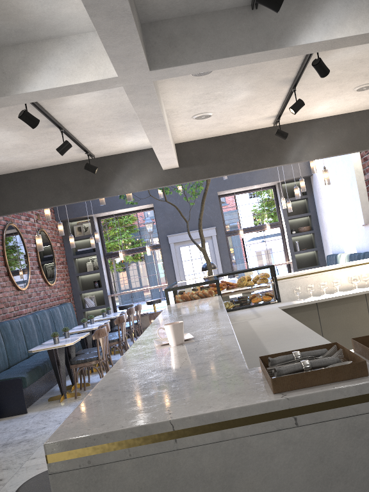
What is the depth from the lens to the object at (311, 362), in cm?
150.4
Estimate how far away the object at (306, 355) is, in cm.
157.1
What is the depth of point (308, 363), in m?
1.492
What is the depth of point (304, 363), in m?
1.492
